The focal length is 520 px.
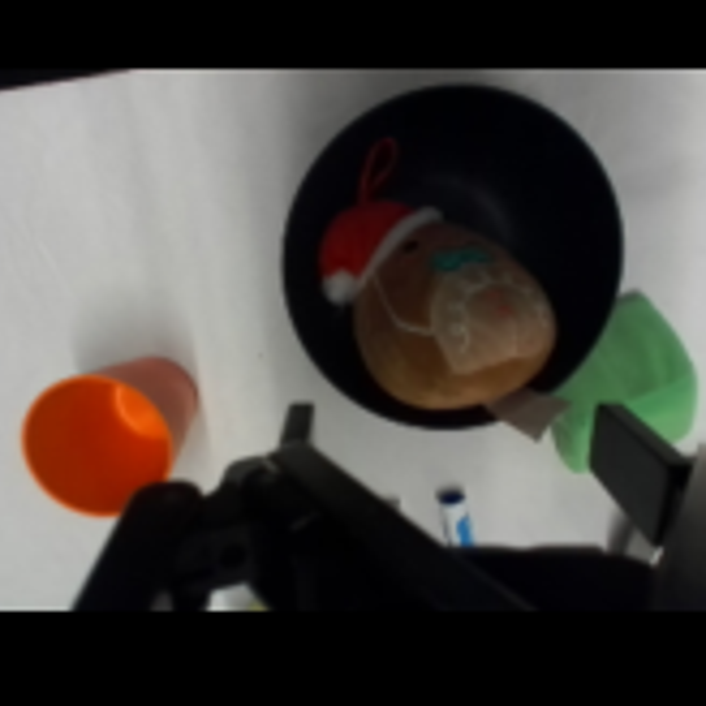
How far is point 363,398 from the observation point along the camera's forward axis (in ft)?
0.91

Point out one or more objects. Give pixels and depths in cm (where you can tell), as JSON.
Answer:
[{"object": "glossy round black bowl", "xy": [329, 182], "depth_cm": 26.7}, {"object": "lumpy potato", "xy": [449, 329]}]

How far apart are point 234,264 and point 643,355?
0.816 feet

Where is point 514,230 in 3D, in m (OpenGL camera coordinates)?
(0.097, 0.074, -0.313)

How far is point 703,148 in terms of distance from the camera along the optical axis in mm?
306

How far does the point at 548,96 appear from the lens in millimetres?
300

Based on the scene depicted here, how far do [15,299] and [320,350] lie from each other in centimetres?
20.7

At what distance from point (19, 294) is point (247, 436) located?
0.17 meters

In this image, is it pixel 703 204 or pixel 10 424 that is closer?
pixel 703 204

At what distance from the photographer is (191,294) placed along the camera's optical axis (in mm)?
327

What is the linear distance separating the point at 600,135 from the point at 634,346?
0.13 metres

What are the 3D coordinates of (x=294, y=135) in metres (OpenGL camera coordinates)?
(-0.034, 0.128, -0.304)

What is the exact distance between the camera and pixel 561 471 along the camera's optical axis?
35.5 centimetres

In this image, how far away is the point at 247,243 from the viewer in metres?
0.32

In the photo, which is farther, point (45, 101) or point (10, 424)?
point (10, 424)

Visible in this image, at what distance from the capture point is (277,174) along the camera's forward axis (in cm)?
30.9

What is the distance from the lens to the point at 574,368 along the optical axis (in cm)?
27.4
